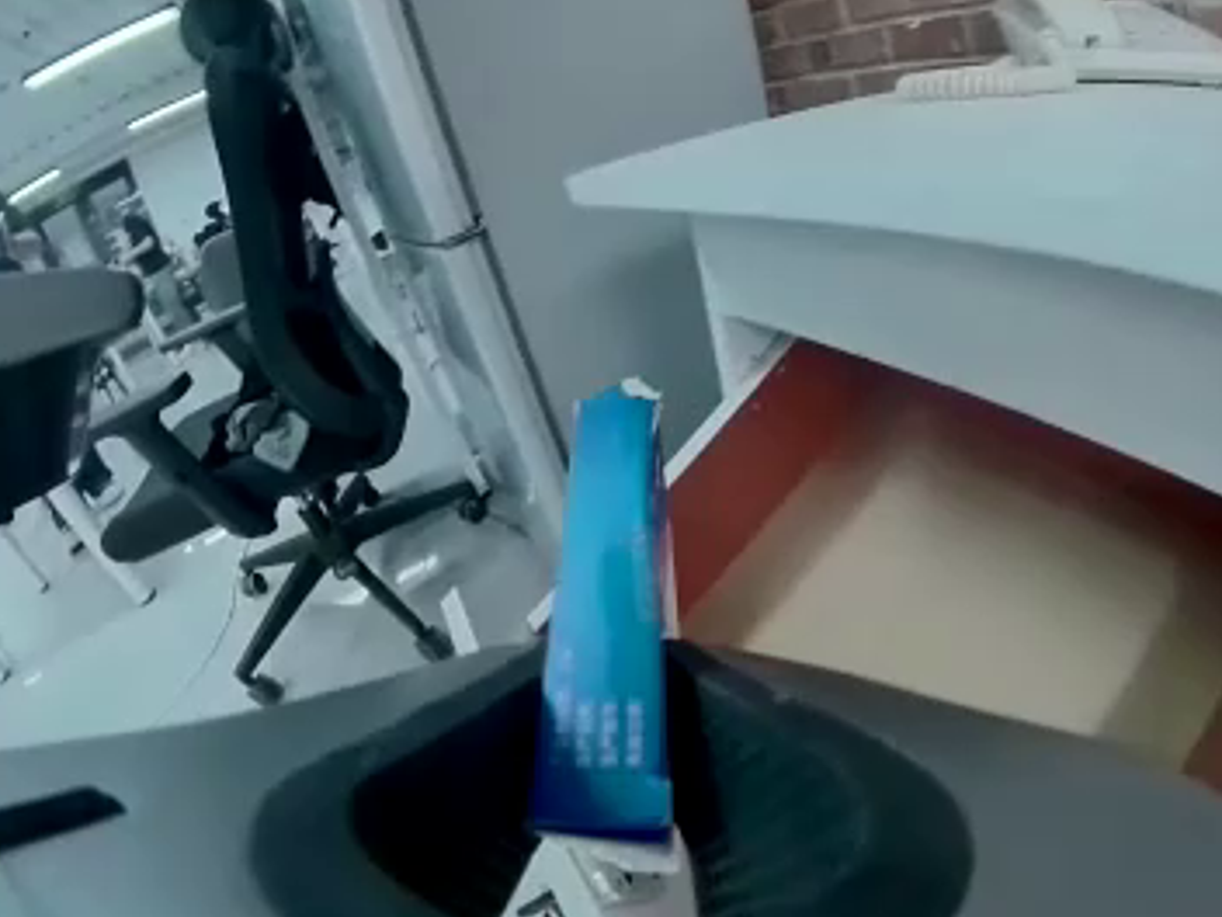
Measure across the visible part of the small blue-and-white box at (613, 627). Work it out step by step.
True size ≈ 2.4 cm
Endpoints: (548, 631), (669, 625)
Apparent size = √((669 − 548)² + (631 − 625)²) = 121 px
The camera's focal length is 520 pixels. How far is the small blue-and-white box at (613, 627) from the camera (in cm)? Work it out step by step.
Depth = focal length × true size ÷ apparent size = 520 × 2.4 ÷ 121 = 10.3 cm
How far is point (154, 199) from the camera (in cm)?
363.0
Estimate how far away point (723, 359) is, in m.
0.304
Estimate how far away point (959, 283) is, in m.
0.154
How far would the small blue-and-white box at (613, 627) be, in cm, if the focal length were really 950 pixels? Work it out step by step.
Depth = focal length × true size ÷ apparent size = 950 × 2.4 ÷ 121 = 18.8 cm
